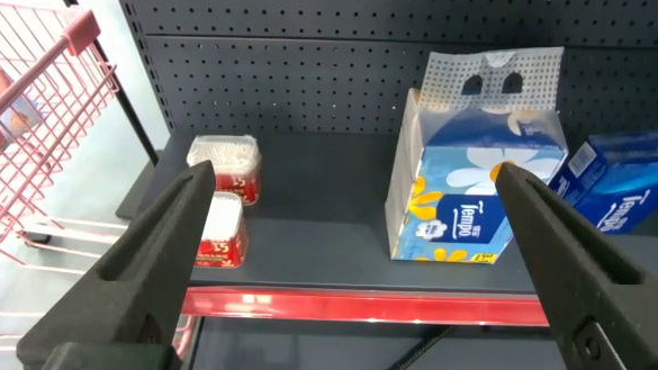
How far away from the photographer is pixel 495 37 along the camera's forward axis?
51.7cm

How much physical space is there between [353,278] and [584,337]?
388 mm

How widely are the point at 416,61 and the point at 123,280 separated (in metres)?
0.536

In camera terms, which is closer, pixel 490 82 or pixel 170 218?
pixel 170 218

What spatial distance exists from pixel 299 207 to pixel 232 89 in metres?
0.225

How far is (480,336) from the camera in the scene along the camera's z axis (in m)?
0.797

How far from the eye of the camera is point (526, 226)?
11.0 centimetres

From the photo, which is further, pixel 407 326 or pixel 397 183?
pixel 407 326

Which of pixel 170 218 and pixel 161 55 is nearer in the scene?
pixel 170 218

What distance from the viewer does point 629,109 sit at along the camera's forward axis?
1.955 feet

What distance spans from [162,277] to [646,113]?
2.518 ft

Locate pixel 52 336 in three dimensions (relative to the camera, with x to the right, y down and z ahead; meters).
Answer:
(-0.049, 0.027, 0.064)

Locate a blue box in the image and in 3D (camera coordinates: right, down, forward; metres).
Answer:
(631, 192), at (0.357, 0.009, 0.435)

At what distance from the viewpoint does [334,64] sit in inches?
21.68

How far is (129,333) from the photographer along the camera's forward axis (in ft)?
0.229

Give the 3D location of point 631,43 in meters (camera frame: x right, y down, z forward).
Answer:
(0.423, -0.198, 0.517)

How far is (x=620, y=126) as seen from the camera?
2.027 ft

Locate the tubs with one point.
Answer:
(223, 197)

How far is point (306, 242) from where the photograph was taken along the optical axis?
493 mm
